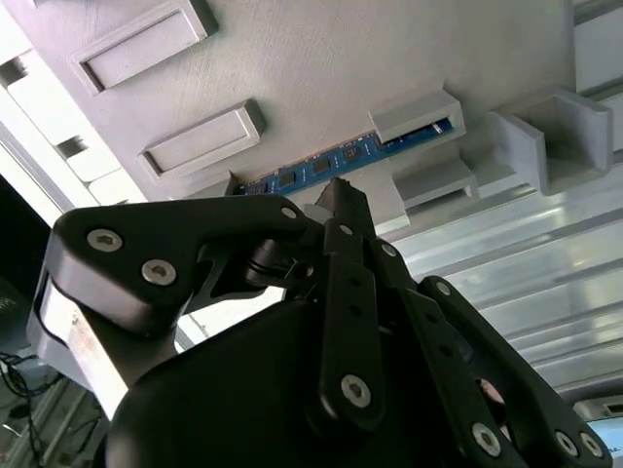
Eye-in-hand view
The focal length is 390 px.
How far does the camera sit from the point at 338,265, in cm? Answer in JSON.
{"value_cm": 9.9}

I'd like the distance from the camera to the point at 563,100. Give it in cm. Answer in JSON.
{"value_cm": 16.6}

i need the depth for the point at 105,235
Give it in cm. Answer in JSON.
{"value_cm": 7.9}

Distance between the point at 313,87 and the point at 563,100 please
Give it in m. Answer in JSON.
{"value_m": 0.109}

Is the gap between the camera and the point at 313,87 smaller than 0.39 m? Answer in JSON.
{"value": true}

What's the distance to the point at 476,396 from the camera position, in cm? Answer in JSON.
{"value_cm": 7.8}

